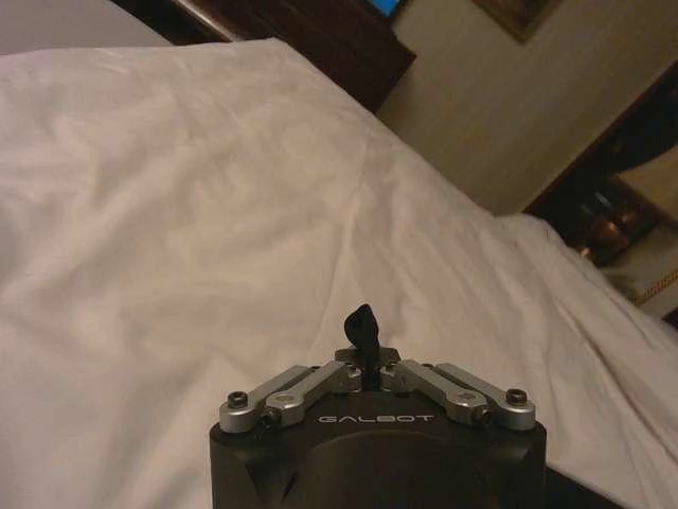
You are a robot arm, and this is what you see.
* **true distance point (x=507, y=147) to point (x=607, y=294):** 247 centimetres
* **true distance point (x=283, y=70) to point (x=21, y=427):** 104 centimetres
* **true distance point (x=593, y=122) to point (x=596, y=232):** 135 centimetres
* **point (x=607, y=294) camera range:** 105 centimetres
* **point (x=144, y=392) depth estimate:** 21 centimetres
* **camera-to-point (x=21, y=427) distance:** 17 centimetres
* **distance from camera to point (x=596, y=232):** 222 centimetres
